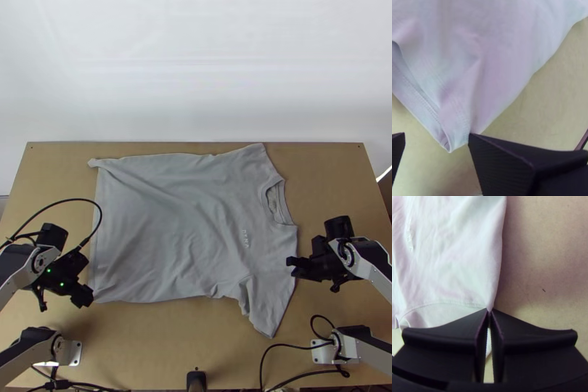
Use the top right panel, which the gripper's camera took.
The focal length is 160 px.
**Nearer to camera: the t-shirt @ (484, 42), or point (490, 179)?**
Point (490, 179)

**Give the depth of point (431, 14) relative to the camera.**
11.3 centimetres

**Can you tell how far point (503, 1) is from the camera?**
14.7 centimetres

**depth from camera for point (425, 144)**
13.5 centimetres

